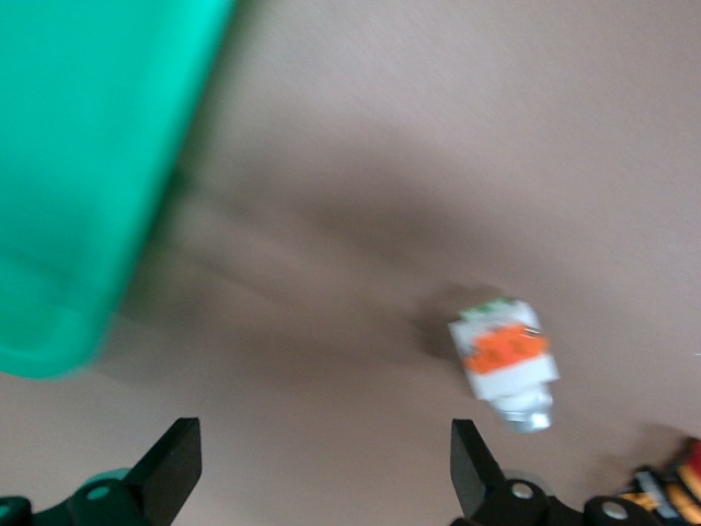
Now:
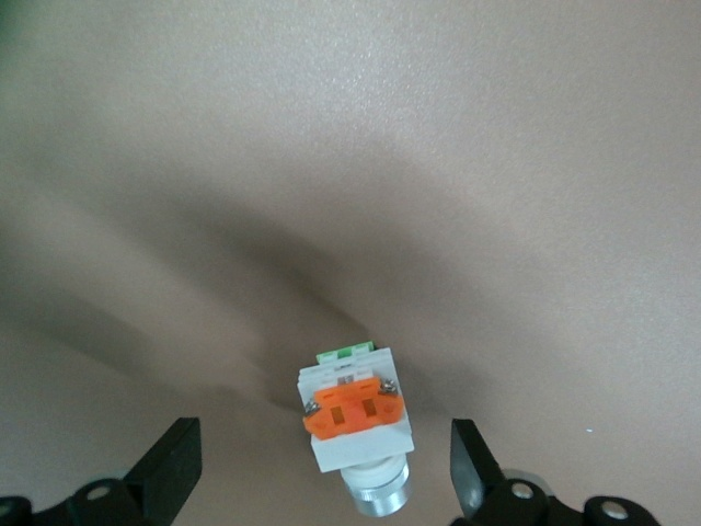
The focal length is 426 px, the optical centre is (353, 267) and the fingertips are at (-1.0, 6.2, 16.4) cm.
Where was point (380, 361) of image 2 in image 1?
[516, 310]
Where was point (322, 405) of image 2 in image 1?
[477, 348]
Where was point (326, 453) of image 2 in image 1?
[484, 384]
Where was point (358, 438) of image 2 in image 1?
[509, 372]
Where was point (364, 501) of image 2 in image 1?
[513, 421]
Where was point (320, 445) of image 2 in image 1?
[479, 378]
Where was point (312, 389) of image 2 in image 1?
[466, 337]
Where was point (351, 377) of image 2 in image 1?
[495, 325]
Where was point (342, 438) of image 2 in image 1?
[496, 372]
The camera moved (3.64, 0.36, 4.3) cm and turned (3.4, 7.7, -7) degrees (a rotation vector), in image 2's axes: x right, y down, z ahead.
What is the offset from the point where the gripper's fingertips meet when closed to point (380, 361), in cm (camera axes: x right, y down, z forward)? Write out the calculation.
In image 1: (516, 310)
Lens distortion: small
Corrected for the turn = (516, 310) rotated by (-3.4, -7.7, 7) degrees = (447, 349)
Disparity in x = 447 - 380 = 67 px
Pixels from centre = 447 - 353 = 94 px
Depth = (focal length · move right - pixels from centre · move ahead) / disparity = (426 · 3.64 - 94 · 4.3) / 67 = (1550.64 - 404.2) / 67 = 1146.44 / 67 = 17.1 cm
Right of the camera = (x - centre x) · depth / focal length = (380 - 353) · 17.1 / 426 = 1.1 cm
Down from the camera = (y - centre y) · depth / focal length = (361 - 267) · 17.1 / 426 = 3.8 cm
Offset = (right, down, depth) - fingertips = (1.1, 3.8, 17.1) - (-1.0, 6.2, 16.4) = (2.1, -2.4, 0.7) cm
Between the fingers? no
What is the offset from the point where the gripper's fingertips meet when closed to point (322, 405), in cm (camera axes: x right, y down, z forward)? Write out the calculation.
In image 1: (477, 348)
Lens distortion: small
Corrected for the turn = (477, 348) rotated by (-3.4, -7.7, 7) degrees = (406, 383)
Disparity in x = 406 - 322 = 84 px
Pixels from centre = 406 - 353 = 53 px
Depth = (focal length · move right - pixels from centre · move ahead) / disparity = (426 · 3.64 - 53 · 4.3) / 84 = (1550.64 - 227.9) / 84 = 1322.74 / 84 = 15.7 cm
Right of the camera = (x - centre x) · depth / focal length = (322 - 353) · 15.7 / 426 = -1.1 cm
Down from the camera = (y - centre y) · depth / focal length = (405 - 267) · 15.7 / 426 = 5.1 cm
Offset = (right, down, depth) - fingertips = (-1.1, 5.1, 15.7) - (-1.0, 6.2, 16.4) = (-0.1, -1.1, -0.7) cm
Between the fingers? maybe
